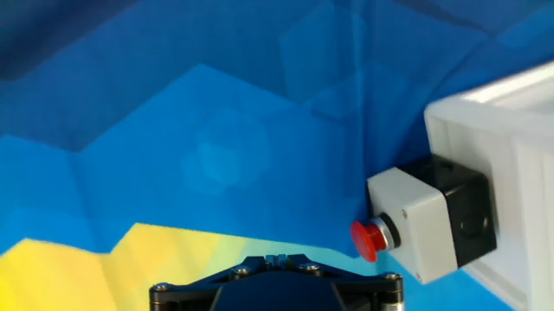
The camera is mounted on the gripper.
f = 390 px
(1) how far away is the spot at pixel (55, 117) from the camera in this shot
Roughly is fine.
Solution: Roughly 11 inches.
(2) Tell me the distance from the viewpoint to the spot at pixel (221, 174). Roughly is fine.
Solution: Roughly 12 inches.
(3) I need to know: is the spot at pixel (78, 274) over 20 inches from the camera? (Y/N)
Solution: N.
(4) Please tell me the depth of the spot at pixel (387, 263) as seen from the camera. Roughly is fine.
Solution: Roughly 15 inches.
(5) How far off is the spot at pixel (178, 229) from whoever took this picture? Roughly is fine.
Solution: Roughly 13 inches.
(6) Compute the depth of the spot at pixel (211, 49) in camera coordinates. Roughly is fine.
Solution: Roughly 11 inches.
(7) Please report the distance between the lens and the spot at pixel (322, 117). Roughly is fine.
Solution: Roughly 13 inches.
